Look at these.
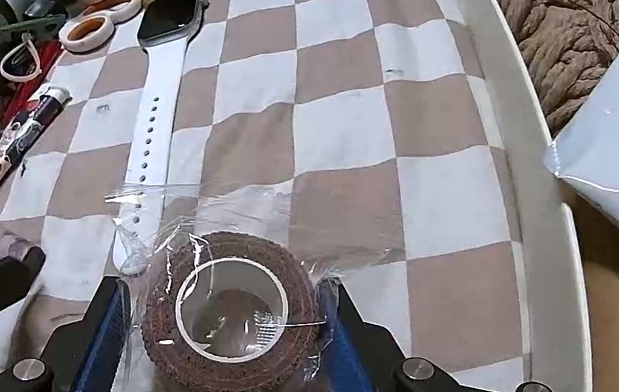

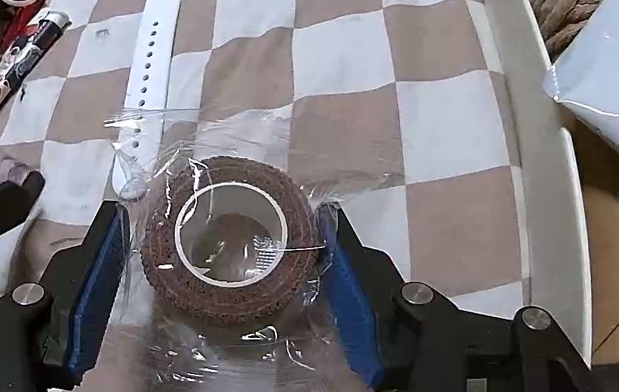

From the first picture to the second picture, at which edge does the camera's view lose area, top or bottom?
Top
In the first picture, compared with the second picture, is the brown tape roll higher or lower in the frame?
Lower
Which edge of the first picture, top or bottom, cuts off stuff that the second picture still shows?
Bottom
